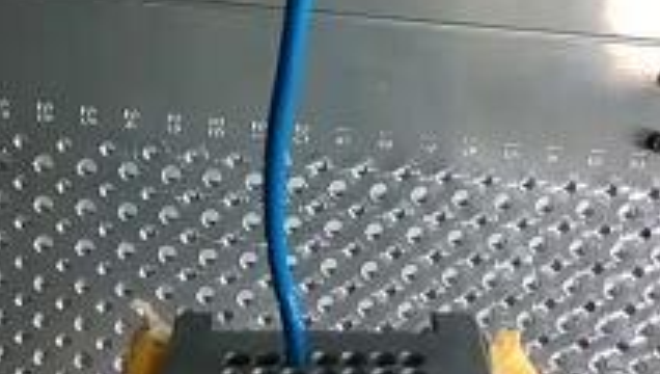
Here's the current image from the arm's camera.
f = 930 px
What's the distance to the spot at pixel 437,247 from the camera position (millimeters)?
457 mm
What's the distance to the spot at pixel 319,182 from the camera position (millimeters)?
447 mm
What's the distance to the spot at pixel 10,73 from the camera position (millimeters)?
430 mm
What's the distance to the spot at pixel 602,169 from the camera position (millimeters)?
449 mm
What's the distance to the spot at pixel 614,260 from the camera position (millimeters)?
461 mm
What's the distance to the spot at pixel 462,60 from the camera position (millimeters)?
434 mm
